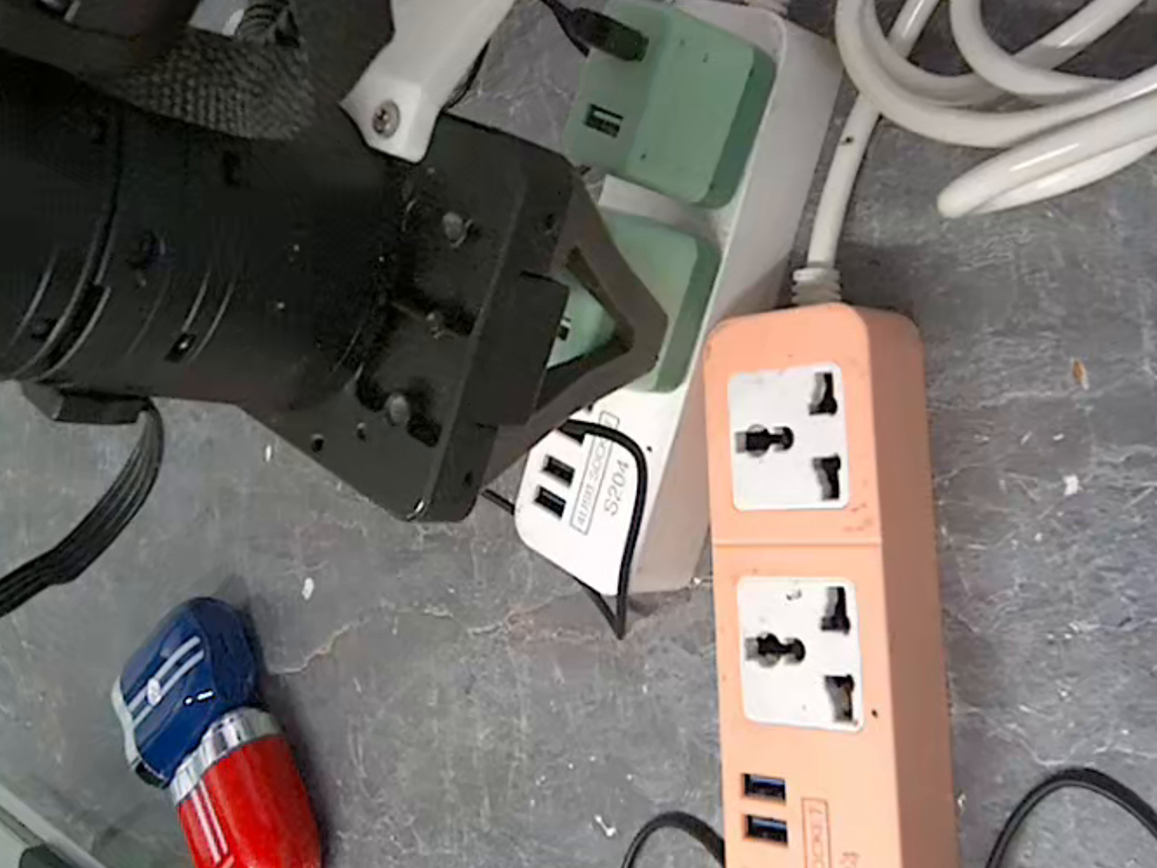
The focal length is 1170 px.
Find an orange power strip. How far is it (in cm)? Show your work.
Location: (830, 667)
Opposite edges: (720, 672), (945, 658)
Span in pixels = √((945 − 720)² + (672 − 658)²) = 225 px
Real span ≈ 5.6 cm
Depth = focal length × real span ÷ span in pixels = 1170 × 5.6 ÷ 225 = 29.1 cm
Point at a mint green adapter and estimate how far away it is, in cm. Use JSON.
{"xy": [681, 256], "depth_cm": 30.7}
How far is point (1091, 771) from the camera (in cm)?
27.2
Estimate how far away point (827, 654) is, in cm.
28.6
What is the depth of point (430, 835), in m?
0.415
